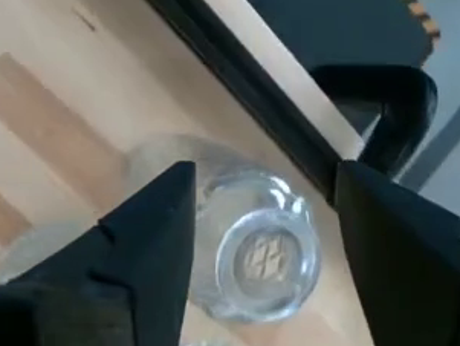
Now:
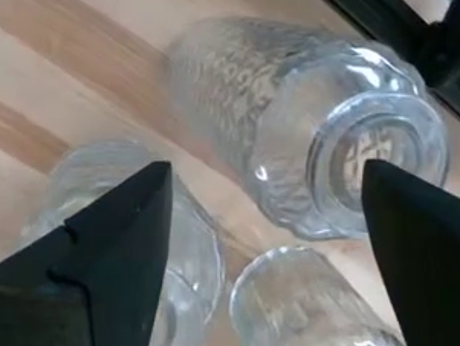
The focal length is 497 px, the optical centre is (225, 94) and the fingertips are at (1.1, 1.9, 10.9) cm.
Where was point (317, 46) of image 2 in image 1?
[241, 172]
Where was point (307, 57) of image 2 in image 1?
[233, 178]
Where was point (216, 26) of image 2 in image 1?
[172, 141]
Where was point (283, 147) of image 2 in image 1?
[207, 241]
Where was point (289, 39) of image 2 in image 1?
[225, 161]
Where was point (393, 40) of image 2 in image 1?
[313, 168]
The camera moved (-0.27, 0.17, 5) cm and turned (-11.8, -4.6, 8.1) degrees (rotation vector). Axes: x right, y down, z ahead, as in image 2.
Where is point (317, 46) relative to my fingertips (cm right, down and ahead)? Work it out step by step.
Same point in image 1: (241, 172)
Lens distortion: small
Without the rotation = (241, 172) rotated by (11.8, 4.6, -8.1) degrees = (284, 64)
Disparity in x = 284 - 317 = -33 px
Pixels from centre = 284 - 225 = 59 px
Depth = (focal length * move right - pixels from centre * move ahead) / disparity = (497 * (-0.27) - 59 * 5) / (-33) = (-134.19 - 295) / (-33) = -429.19 / (-33) = 13.0 cm
Right of the camera = (x - centre x) * depth / focal length = (317 - 225) * 13.0 / 497 = 2.4 cm
Down from the camera = (y - centre y) * depth / focal length = (46 - 94) * 13.0 / 497 = -1.3 cm
From the fingertips = (right, down, depth) - fingertips = (2.4, -1.3, 13.0) - (1.1, 1.9, 10.9) = (1.3, -3.2, 2.1) cm
Between the fingers? no
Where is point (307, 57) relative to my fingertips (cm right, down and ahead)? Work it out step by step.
Same point in image 1: (233, 178)
Lens distortion: small
Without the rotation = (233, 178) rotated by (11.8, 4.6, -8.1) degrees = (277, 71)
Disparity in x = 277 - 307 = -30 px
Pixels from centre = 277 - 225 = 52 px
Depth = (focal length * move right - pixels from centre * move ahead) / disparity = (497 * (-0.27) - 52 * 5) / (-30) = (-134.19 - 260) / (-30) = -394.19 / (-30) = 13.1 cm
Right of the camera = (x - centre x) * depth / focal length = (307 - 225) * 13.1 / 497 = 2.2 cm
Down from the camera = (y - centre y) * depth / focal length = (57 - 94) * 13.1 / 497 = -1.0 cm
From the fingertips = (right, down, depth) - fingertips = (2.2, -1.0, 13.1) - (1.1, 1.9, 10.9) = (1.1, -2.9, 2.2) cm
Between the fingers? no
